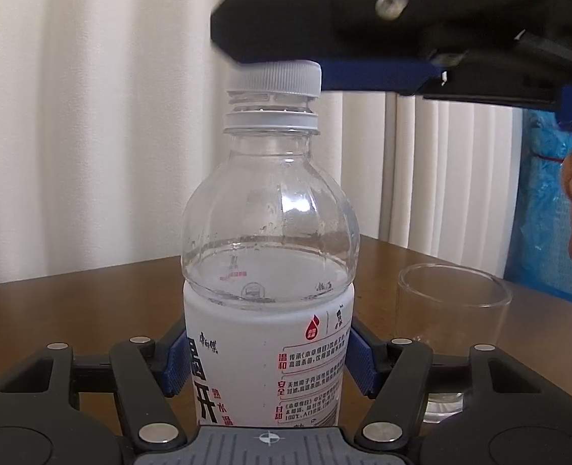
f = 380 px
sensor-to-brown table at x=17, y=307 distance: 338 mm
closest between the surface at x=519, y=314 and the surface at x=208, y=318: the surface at x=208, y=318
blue bag position in the image: x=543, y=205
the surface at x=251, y=223 distance from lens: 111 mm
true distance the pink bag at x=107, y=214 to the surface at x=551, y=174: not in view
